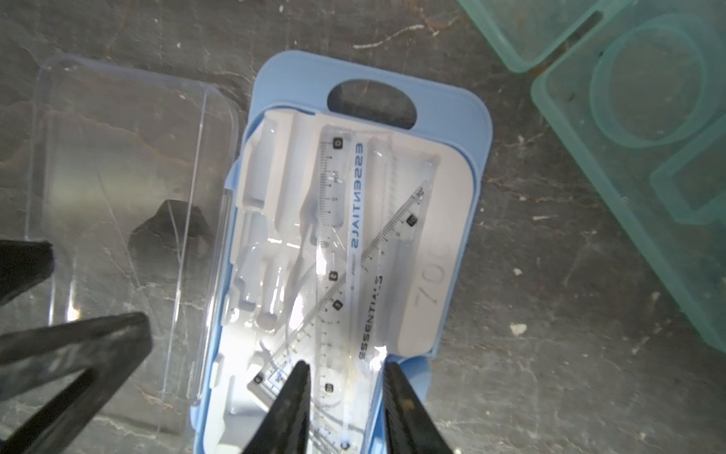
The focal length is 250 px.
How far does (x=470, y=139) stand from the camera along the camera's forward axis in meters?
0.103

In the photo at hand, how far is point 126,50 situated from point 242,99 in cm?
6.0

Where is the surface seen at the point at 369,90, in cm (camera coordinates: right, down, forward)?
(0.9, -5.9, 11.7)

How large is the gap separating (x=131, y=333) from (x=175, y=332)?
2.61 inches

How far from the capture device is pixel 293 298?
113mm

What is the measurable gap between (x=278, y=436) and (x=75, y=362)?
0.059 m

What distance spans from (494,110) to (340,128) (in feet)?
0.239

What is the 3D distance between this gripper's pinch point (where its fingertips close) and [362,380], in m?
0.027

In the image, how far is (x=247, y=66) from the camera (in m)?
0.119

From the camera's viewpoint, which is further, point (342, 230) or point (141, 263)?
point (141, 263)

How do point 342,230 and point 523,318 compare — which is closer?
point 342,230

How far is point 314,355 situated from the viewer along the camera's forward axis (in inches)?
4.62

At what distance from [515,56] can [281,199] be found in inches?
4.63

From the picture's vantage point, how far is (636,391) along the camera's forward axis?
128mm

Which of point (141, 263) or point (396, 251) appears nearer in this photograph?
point (396, 251)

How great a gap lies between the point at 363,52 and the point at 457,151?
6.1 centimetres

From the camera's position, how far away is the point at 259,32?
0.117 meters

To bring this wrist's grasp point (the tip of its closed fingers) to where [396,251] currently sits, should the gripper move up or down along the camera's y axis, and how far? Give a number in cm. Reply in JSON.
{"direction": "up", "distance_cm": 4.2}

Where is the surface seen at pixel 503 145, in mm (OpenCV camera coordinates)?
(71, -35, 117)

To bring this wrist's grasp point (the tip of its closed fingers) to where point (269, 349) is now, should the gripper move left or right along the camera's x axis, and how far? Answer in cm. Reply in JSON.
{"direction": "left", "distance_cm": 3.8}

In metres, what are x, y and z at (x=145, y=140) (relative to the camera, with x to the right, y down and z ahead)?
(-0.102, -0.041, 0.127)

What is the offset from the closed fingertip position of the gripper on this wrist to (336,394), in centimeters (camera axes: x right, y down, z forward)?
(-0.7, 2.2, 2.4)

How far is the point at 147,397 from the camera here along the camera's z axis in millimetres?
144

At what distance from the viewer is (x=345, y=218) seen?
105 mm

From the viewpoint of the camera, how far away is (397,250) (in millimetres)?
105
